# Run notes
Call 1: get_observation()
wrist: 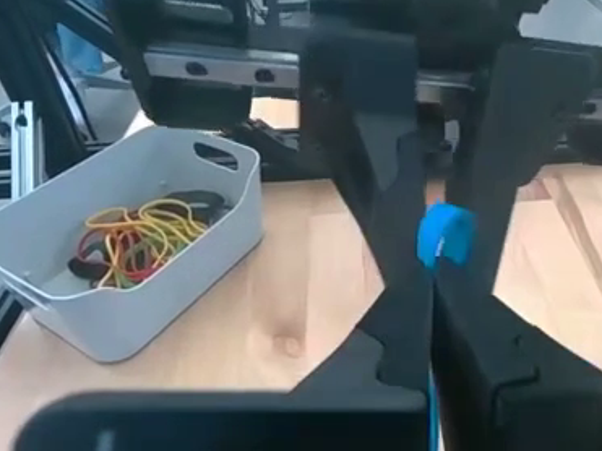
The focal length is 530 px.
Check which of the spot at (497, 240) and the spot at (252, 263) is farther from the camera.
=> the spot at (252, 263)
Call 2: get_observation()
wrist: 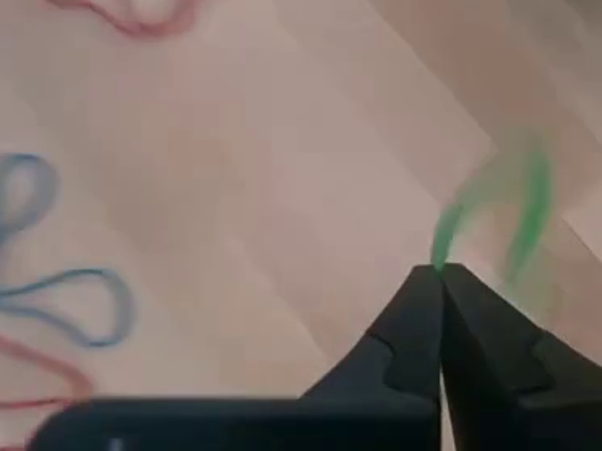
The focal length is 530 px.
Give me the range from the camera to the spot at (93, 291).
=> approximately 0.281 meters
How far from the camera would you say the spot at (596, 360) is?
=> approximately 0.250 meters
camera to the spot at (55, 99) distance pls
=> approximately 0.306 meters
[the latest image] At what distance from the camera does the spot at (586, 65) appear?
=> approximately 0.283 meters
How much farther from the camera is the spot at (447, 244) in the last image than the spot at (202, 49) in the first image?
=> 0.113 meters
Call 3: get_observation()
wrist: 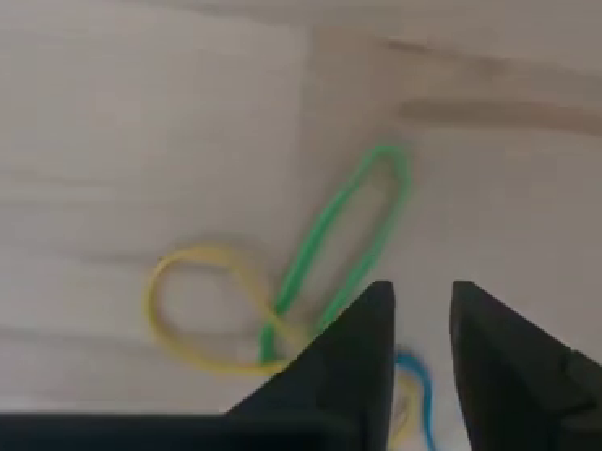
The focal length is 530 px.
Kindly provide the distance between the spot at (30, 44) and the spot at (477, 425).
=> approximately 0.128 meters
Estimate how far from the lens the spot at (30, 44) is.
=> approximately 0.132 meters
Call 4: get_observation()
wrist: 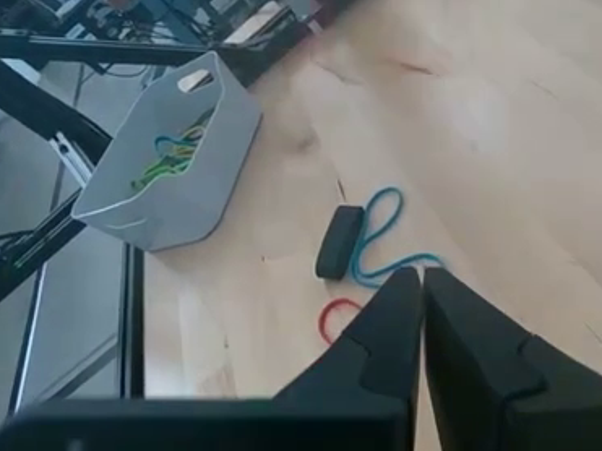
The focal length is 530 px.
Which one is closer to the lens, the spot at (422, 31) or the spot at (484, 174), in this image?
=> the spot at (484, 174)
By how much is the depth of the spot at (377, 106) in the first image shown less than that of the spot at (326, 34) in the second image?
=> 0.165 meters
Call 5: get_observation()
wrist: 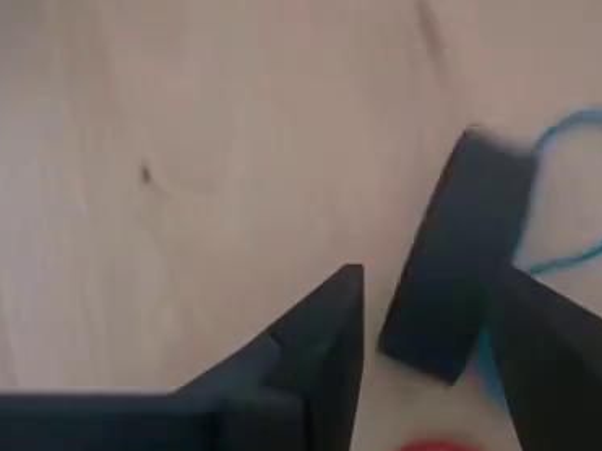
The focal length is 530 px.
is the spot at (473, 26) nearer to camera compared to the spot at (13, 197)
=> yes
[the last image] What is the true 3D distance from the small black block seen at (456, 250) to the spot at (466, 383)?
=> approximately 0.034 meters
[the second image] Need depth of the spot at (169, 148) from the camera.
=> approximately 0.294 meters
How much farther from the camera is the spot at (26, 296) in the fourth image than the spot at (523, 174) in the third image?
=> 2.894 meters
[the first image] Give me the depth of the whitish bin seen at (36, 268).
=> approximately 0.462 meters
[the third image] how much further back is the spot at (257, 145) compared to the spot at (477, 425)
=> approximately 0.055 meters
